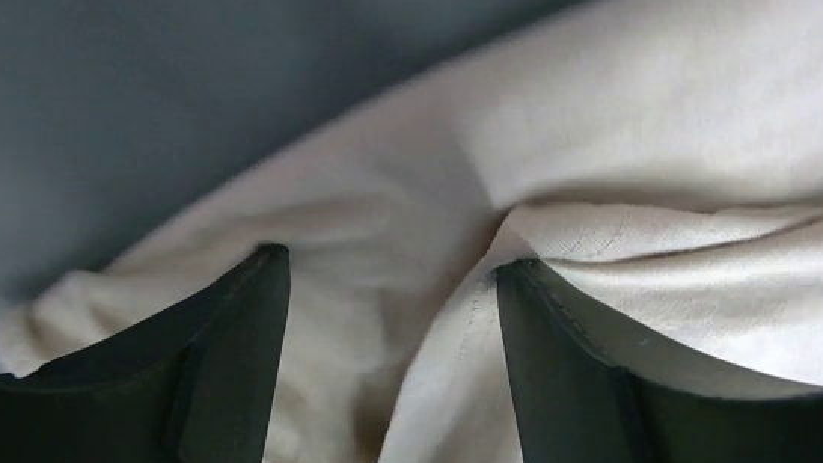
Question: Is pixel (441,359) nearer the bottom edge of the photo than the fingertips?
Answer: Yes.

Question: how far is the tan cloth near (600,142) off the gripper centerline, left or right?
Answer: Right: 4.4 cm.

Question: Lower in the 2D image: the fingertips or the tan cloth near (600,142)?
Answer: The fingertips.

